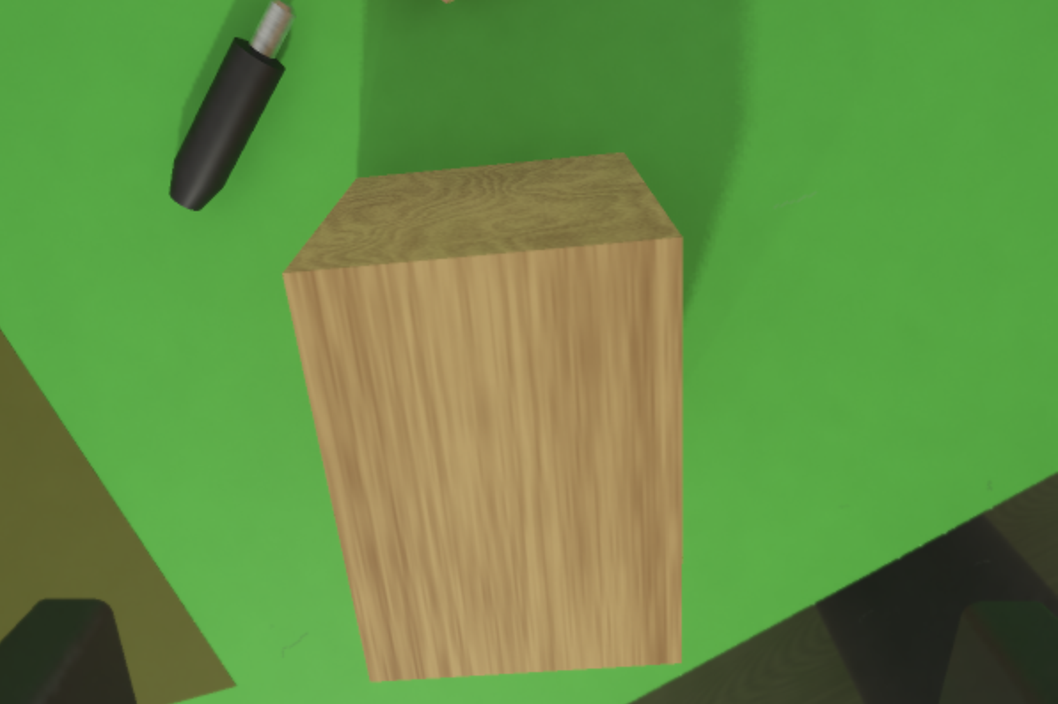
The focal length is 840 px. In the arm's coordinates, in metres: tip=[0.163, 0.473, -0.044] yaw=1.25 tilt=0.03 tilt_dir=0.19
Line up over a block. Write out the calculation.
Block: pixel (501, 414)
Going straight down, the gripper lands at: (523, 505)
Offset right in the picture: about -0.004 m
Offset up in the picture: about 0.018 m
Picture right, in the arm's axes = (cos(yaw), sin(yaw)) = (cos(1.25), sin(1.25)) = (0.315, 0.949)
Picture up, in the arm's axes = (-sin(yaw), cos(yaw)) = (-0.949, 0.315)
Move = offset right * picture right + offset up * picture up = -0.004 * (0.315, 0.949) + 0.018 * (-0.949, 0.315) = (-0.018, 0.002) m
Goal = tip + move = (0.163, 0.473) + (-0.018, 0.002) = (0.145, 0.475) m
Length of the move = sqrt((-0.018)^2 + 0.002^2) = 0.018 m
Lined up before moving (within 0.02 m)? 0.018 < 0.02, so yes
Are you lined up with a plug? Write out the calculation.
Plug: pixel (231, 109)
Going straight down, the gripper lands at: (523, 505)
Offset right in the picture: about -0.056 m
Offset up in the picture: about 0.057 m
Picture right, in the arm's axes = (cos(yaw), sin(yaw)) = (cos(1.25), sin(1.25)) = (0.315, 0.949)
Picture up, in the arm's axes = (-sin(yaw), cos(yaw)) = (-0.949, 0.315)
Move = offset right * picture right + offset up * picture up = -0.056 * (0.315, 0.949) + 0.057 * (-0.949, 0.315) = (-0.072, -0.035) m
Goal = tip + move = (0.163, 0.473) + (-0.072, -0.035) = (0.091, 0.438) m
Length of the move = sqrt((-0.072)^2 + (-0.035)^2) = 0.080 m
Lined up (within 0.02 m)? 0.080 >= 0.02, so no
